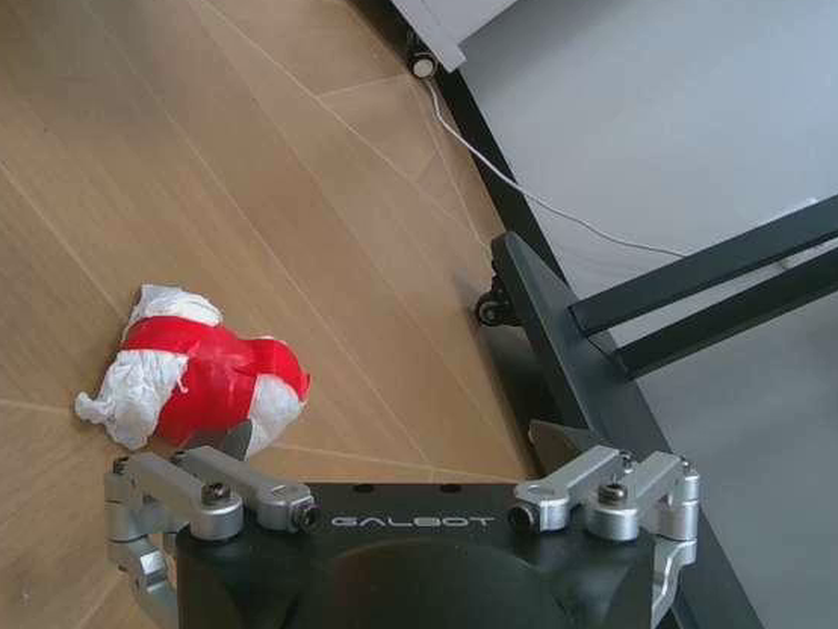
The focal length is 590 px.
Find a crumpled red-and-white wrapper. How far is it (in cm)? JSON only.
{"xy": [195, 378], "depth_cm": 23.1}
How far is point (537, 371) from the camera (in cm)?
81.7
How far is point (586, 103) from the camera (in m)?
1.154
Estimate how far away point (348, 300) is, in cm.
46.3
